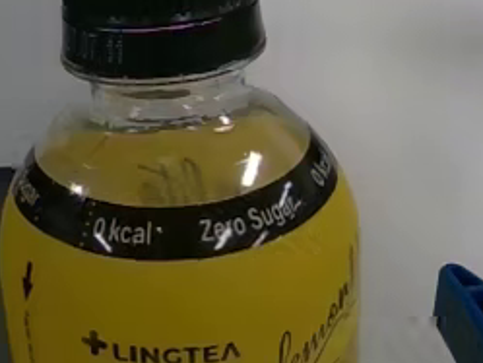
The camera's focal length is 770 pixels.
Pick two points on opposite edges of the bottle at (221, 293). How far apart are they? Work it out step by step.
Real span ≈ 5.7 cm
Opposite edges: (2, 293), (357, 293)
Span in pixels = 357 - 2 = 355 px
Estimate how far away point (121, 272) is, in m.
0.107
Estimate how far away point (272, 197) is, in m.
0.113
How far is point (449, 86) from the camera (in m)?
0.551
